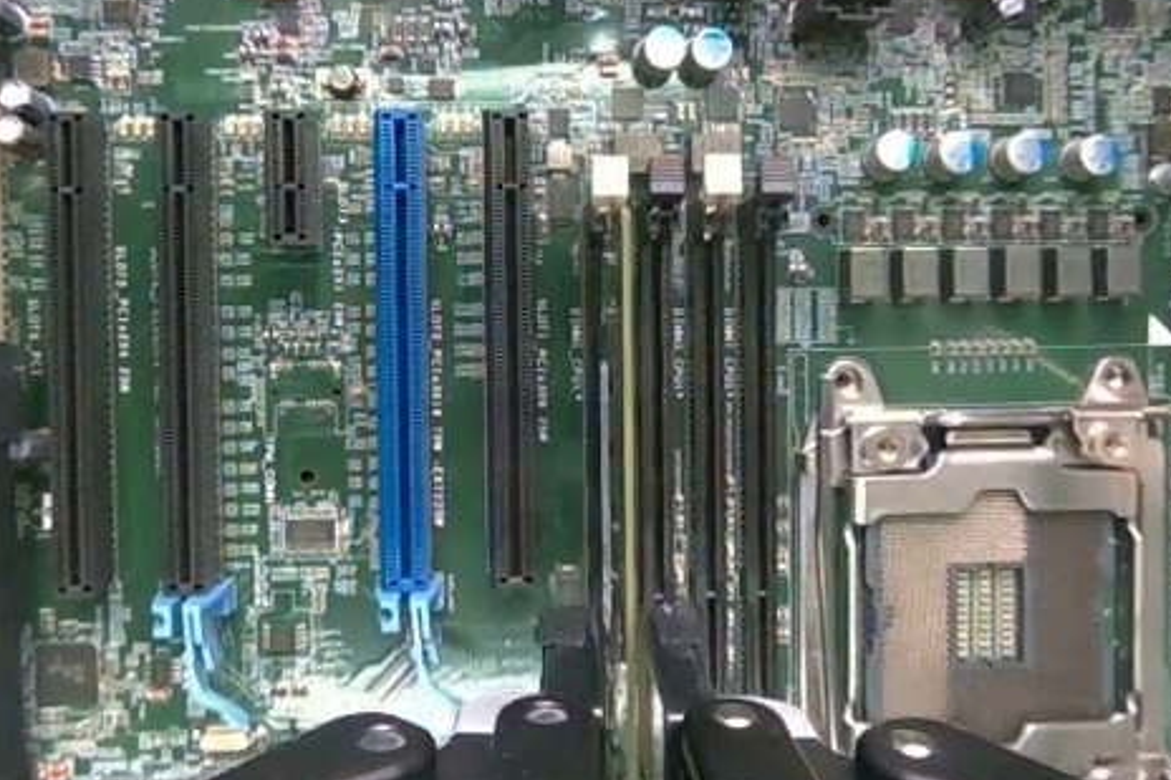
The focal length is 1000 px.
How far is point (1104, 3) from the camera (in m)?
0.201
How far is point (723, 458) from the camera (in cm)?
19.6
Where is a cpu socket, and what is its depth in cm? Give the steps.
Location: (985, 581)
Edges: (803, 583), (1164, 580)
Apparent size = sqrt((1164 - 803)^2 + (583 - 580)^2) = 361 px
Physical size: about 7.5 cm
Distance from the camera = focal length * physical size / apparent size = 1000 * 7.5 / 361 = 20.8 cm
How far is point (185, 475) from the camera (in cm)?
19.0
